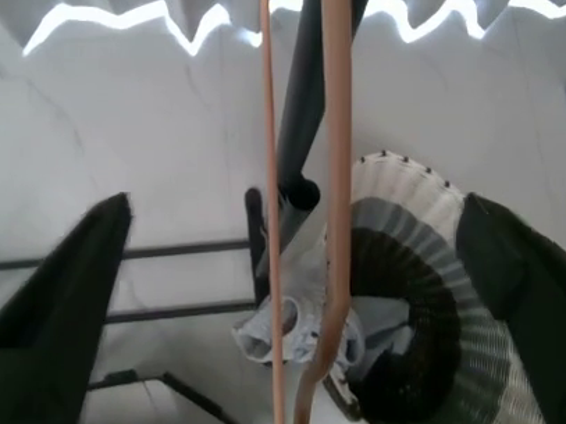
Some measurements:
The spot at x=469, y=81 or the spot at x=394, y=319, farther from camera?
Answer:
The spot at x=469, y=81 is more distant.
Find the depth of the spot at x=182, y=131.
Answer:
Approximately 111.6 centimeters.
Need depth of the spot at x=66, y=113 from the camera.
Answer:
Approximately 109.6 centimeters.
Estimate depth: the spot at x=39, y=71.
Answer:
Its depth is about 110.9 centimeters.
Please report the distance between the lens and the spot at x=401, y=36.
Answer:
It's about 122.6 centimeters away.
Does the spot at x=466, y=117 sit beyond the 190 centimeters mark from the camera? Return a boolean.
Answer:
False
